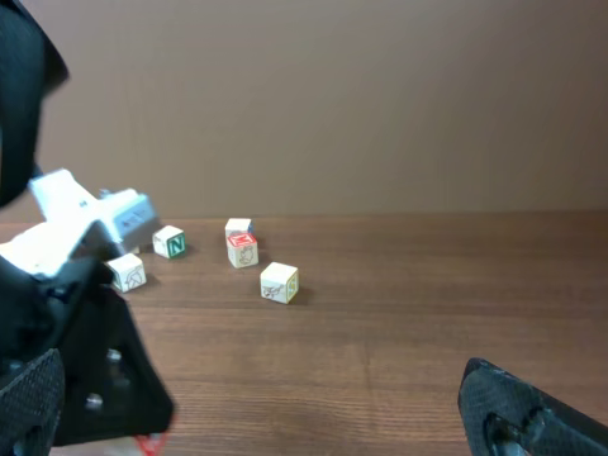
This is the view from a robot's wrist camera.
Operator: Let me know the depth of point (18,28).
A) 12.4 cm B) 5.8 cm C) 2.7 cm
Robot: A)
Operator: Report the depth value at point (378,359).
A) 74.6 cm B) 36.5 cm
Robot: B)
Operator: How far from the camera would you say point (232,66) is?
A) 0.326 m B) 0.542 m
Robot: B)
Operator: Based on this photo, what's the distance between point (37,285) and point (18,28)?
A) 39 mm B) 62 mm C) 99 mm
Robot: C)
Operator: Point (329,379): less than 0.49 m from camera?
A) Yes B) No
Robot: A)
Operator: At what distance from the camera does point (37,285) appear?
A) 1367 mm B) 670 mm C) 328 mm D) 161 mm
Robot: D)
